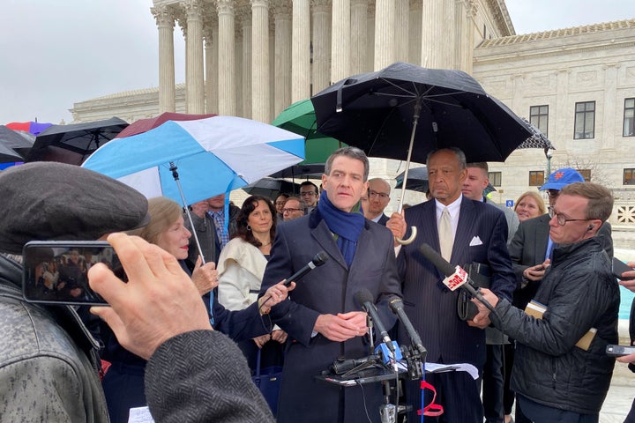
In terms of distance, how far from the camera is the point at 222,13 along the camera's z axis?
30.6 metres

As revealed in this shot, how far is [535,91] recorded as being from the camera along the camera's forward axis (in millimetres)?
31219

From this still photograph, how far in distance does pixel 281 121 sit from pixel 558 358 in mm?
3970

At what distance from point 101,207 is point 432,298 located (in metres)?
2.76

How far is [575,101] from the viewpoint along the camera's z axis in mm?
30453

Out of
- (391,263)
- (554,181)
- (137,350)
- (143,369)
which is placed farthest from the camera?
(554,181)

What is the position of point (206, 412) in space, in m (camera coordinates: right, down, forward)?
(-0.19, 0.34, 0.74)

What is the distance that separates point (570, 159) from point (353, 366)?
1328 inches

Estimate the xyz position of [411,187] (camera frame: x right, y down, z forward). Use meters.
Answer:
(2.00, -0.52, 9.34)

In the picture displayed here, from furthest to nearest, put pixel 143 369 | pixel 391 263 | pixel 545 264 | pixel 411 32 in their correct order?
pixel 411 32 → pixel 545 264 → pixel 391 263 → pixel 143 369

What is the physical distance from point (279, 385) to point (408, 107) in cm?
262

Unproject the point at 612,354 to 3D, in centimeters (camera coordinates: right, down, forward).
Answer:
(156, 76, 232)

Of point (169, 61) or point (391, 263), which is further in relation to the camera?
point (169, 61)

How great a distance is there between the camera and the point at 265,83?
28625mm

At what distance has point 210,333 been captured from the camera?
2.65 feet

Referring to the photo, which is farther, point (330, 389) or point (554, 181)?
point (554, 181)

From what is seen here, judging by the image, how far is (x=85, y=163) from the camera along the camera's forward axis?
3.37m

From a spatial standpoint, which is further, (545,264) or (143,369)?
(545,264)

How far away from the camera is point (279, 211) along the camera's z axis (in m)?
7.49

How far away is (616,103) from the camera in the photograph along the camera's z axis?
29.4m

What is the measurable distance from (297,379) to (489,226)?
1876 millimetres

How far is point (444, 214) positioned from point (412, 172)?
4.89 m

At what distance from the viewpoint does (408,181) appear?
29.5 feet
